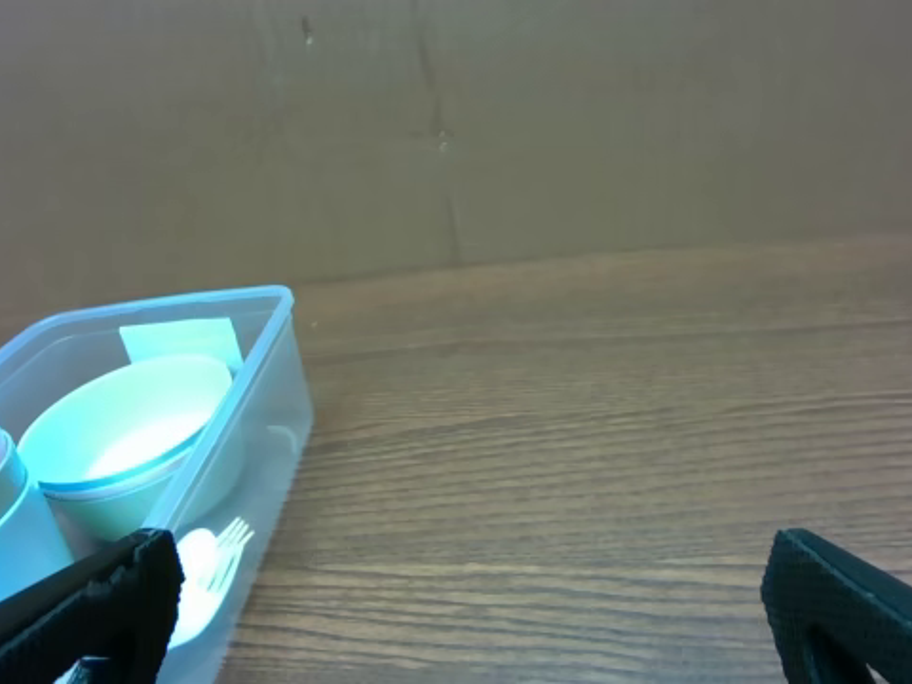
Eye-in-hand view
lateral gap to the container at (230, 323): Left: 6.2 in
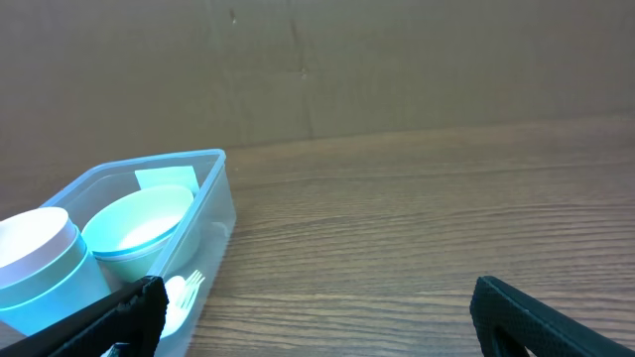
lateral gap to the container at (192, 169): Left: 6.2 in
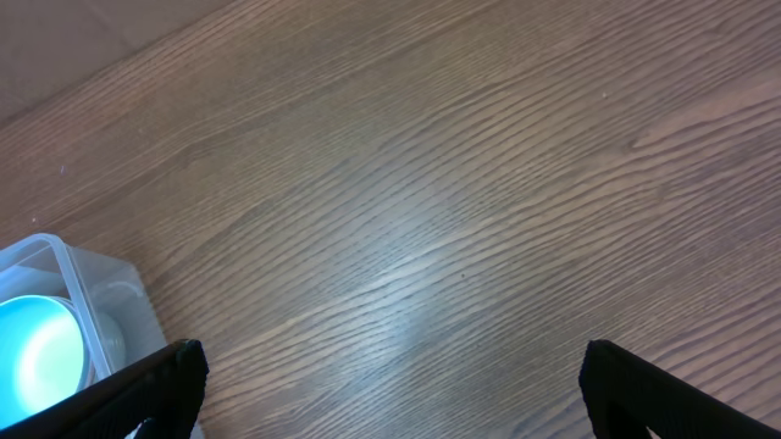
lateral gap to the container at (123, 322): Left: 8.8 in
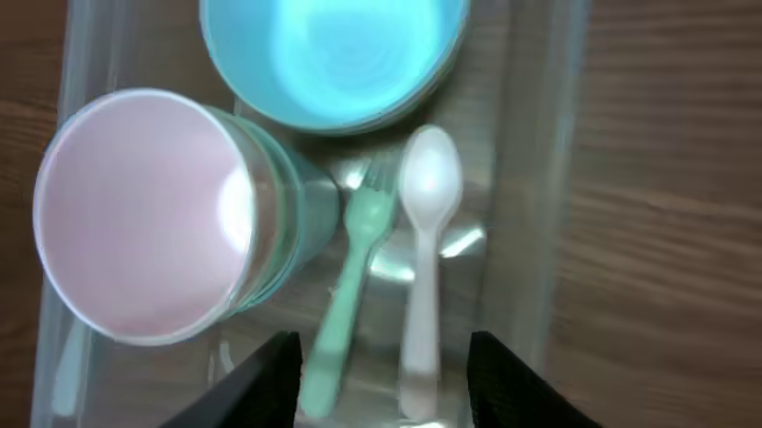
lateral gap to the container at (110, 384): Left: 7.3 in
